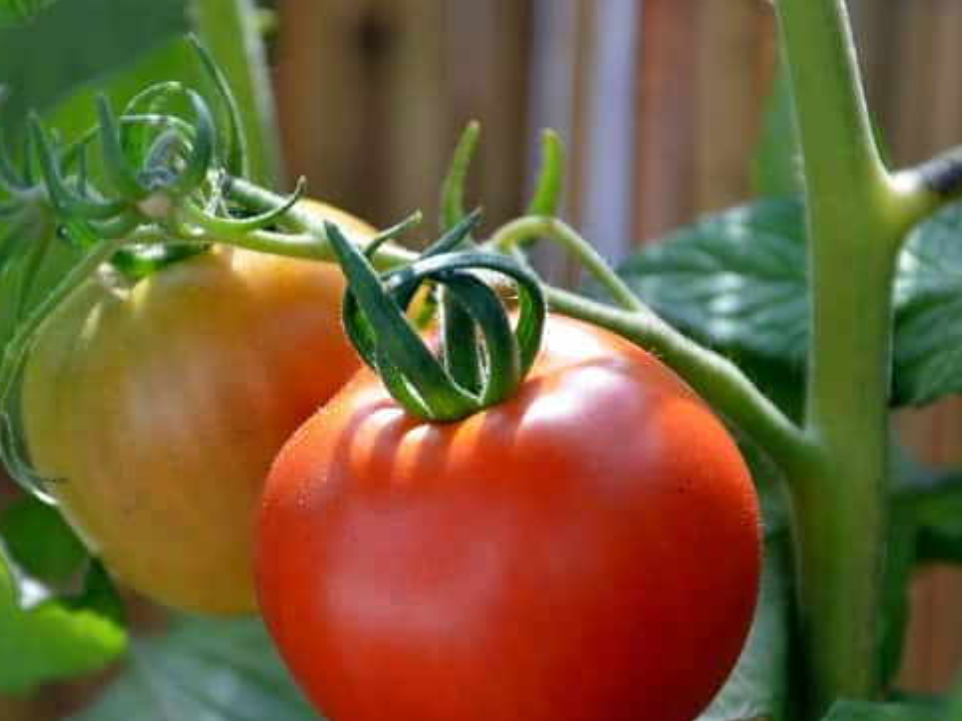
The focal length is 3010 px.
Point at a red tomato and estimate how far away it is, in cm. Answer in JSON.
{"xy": [514, 570], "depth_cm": 37.8}
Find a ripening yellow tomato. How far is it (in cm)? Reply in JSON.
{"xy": [182, 411], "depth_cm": 43.8}
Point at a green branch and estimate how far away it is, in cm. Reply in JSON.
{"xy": [584, 307], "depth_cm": 43.8}
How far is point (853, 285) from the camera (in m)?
0.448
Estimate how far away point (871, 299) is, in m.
0.448
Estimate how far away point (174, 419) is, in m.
0.438
